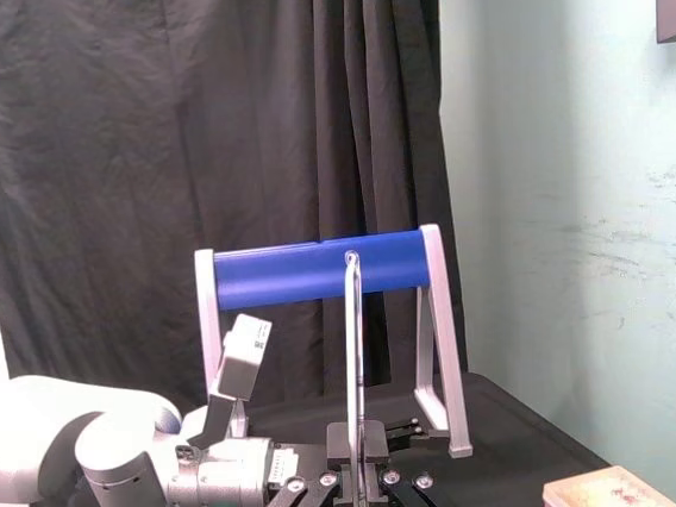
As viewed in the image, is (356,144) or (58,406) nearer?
(58,406)

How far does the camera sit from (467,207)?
4.329ft

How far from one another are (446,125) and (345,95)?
16.77 inches

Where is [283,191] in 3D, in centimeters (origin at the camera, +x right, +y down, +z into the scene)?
(-13.8, -15.9, 120.1)

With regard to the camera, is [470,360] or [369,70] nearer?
[369,70]

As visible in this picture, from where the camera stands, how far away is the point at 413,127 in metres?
0.90

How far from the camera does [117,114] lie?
1.25 m

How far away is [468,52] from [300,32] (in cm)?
42.6

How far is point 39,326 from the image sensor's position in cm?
137.2

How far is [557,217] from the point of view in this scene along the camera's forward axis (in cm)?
95.9

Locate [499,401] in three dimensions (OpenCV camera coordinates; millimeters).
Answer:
(237, 218, 686)

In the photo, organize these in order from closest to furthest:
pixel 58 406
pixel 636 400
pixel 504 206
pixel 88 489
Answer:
1. pixel 58 406
2. pixel 88 489
3. pixel 636 400
4. pixel 504 206

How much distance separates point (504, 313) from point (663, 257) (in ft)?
1.65

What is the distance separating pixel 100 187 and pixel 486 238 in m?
1.06

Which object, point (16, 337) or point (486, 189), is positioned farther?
point (16, 337)

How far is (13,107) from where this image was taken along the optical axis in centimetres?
128.5

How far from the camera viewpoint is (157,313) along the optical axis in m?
1.32

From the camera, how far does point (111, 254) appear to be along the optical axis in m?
1.31

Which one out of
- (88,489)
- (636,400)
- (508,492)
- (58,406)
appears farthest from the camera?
(636,400)

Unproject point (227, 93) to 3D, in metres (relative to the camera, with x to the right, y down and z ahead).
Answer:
(-0.283, -0.412, 1.209)

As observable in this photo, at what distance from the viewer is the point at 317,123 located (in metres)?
1.08

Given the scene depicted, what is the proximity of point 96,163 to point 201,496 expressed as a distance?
1.17m

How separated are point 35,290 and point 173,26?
0.85m
